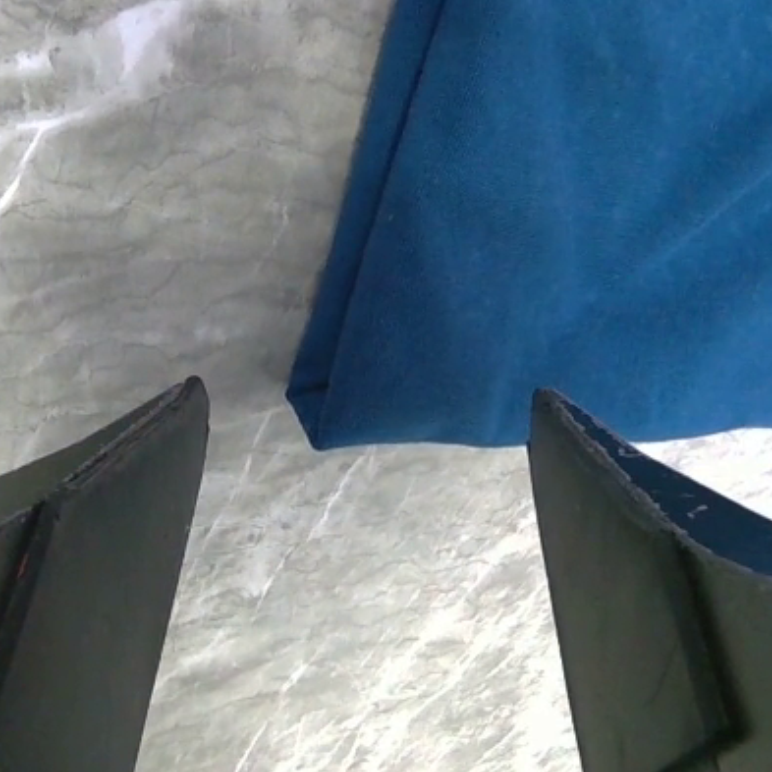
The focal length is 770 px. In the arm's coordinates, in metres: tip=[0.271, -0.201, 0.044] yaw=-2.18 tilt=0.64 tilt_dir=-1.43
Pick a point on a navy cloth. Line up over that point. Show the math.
Navy cloth: at (702, 81)
Spot straight below the gripper: (301, 332)
Offset right in the image ≈ 0.104 m
Offset up in the image ≈ 0.049 m
Image right, in the arm's axes = (cos(yaw), sin(yaw)) = (cos(-2.18), sin(-2.18)) = (-0.572, -0.820)
Image up, in the arm's axes = (-sin(yaw), cos(yaw)) = (0.820, -0.572)
Move = offset right × image right + offset up × image up = 0.104 × (-0.572, -0.820) + 0.049 × (0.820, -0.572) = (-0.019, -0.113) m
Target = tip + move = (0.271, -0.201) + (-0.019, -0.113) = (0.252, -0.314) m
Length of the move = √((-0.019)² + (-0.113)²) = 0.115 m
Lined up already (within 0.02 m)? 0.115 ≥ 0.02, so no
